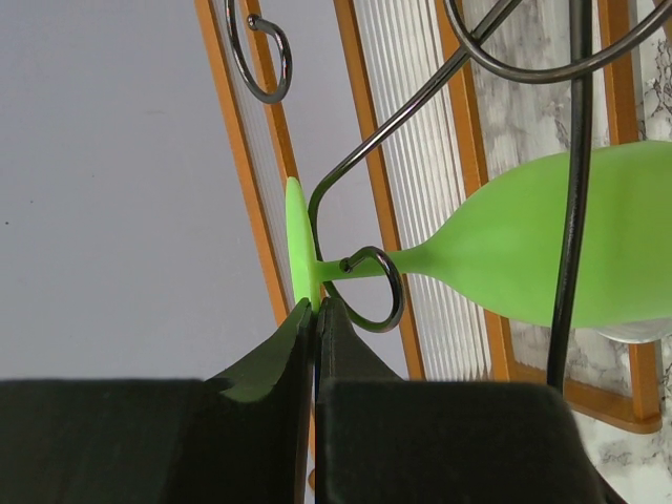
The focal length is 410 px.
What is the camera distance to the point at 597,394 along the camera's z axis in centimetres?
43.8

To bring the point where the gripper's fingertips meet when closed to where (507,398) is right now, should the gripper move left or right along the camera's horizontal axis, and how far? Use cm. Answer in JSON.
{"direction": "right", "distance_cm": 2.1}

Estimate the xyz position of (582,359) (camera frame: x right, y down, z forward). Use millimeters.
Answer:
(270, 114, 454)

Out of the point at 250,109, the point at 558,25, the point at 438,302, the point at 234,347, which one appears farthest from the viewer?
the point at 438,302

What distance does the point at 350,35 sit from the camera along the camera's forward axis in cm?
39.0

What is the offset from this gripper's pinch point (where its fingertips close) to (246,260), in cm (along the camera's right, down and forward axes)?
(-11.7, -1.4, 39.7)

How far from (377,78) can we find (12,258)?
1.388 feet

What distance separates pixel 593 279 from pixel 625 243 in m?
0.017

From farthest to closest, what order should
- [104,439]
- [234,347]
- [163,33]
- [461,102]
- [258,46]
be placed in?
[234,347] > [163,33] > [461,102] > [258,46] > [104,439]

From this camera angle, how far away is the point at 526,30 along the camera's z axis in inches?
15.94

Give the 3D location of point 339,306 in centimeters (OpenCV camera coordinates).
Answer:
(0.0, 1.6, 13.5)

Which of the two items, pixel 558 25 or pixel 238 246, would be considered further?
pixel 238 246

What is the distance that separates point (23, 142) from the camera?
0.418 meters

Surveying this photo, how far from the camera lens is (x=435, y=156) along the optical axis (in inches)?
21.83

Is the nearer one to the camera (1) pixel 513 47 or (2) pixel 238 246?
(1) pixel 513 47

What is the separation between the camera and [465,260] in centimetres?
16.2

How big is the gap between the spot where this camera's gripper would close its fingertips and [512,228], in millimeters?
78

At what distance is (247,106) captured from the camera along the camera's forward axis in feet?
1.103

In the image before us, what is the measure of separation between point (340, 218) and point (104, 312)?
0.312m

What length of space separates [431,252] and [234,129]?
9.47 inches

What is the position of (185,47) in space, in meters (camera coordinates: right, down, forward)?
(-0.184, -0.250, 0.486)

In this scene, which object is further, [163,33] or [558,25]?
[163,33]

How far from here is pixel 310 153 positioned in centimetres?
57.6

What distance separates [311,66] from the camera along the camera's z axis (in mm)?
565

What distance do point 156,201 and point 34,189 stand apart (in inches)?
4.70

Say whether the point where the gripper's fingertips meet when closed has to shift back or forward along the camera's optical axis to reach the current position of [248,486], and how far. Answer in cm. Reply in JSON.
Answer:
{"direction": "back", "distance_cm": 10.0}

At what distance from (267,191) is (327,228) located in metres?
0.235
